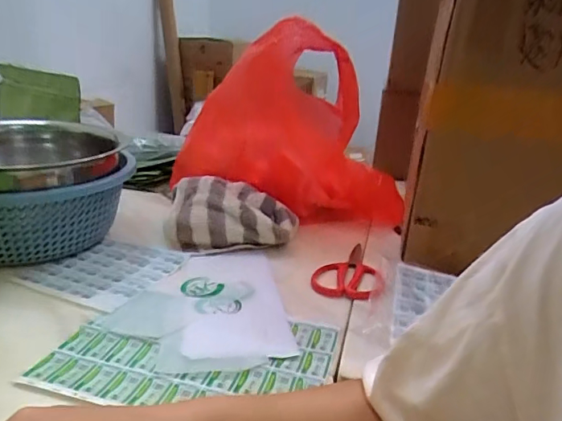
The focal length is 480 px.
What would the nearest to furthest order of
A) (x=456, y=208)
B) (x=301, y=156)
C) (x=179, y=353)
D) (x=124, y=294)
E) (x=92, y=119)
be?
(x=179, y=353), (x=124, y=294), (x=456, y=208), (x=301, y=156), (x=92, y=119)

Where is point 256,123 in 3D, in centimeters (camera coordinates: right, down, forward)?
(-4.3, -15.4, 85.7)

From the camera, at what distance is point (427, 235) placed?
681mm

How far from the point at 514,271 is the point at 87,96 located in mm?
2106

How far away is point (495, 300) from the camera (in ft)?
0.887

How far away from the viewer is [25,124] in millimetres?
786

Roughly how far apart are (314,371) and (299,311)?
115 mm

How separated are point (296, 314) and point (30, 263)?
0.354 meters

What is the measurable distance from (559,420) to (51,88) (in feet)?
2.808

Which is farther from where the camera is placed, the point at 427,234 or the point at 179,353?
the point at 427,234

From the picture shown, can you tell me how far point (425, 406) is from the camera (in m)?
0.311

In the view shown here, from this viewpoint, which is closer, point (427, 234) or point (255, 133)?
point (427, 234)

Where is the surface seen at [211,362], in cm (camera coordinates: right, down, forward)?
(-6.8, 14.9, 47.3)

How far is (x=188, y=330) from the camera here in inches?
20.48

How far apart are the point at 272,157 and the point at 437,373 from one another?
61.4 cm

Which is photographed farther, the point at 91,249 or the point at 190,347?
the point at 91,249

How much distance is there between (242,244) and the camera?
2.395 ft

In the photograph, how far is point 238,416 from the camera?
0.943 feet

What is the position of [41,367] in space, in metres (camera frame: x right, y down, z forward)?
(-0.226, 0.148, 0.457)

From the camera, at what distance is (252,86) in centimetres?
77.9

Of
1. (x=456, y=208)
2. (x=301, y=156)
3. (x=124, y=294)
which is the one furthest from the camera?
(x=301, y=156)

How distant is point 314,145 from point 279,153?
0.065 m

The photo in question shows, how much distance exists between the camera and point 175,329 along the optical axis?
520 mm
